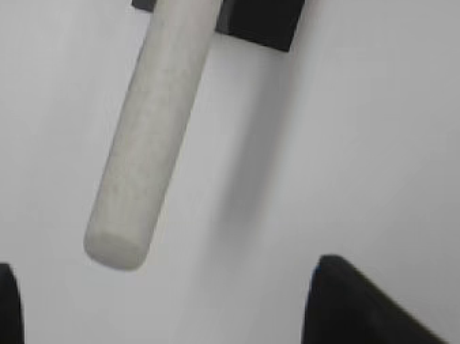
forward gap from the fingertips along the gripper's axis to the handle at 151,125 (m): 0.07
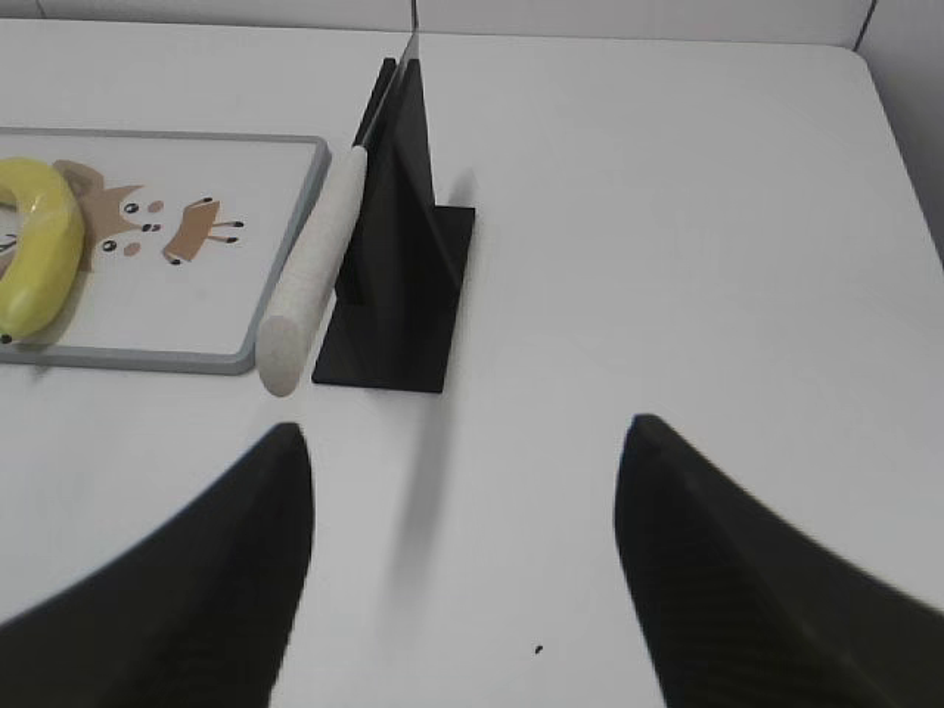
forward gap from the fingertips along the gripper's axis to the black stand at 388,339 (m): 0.27
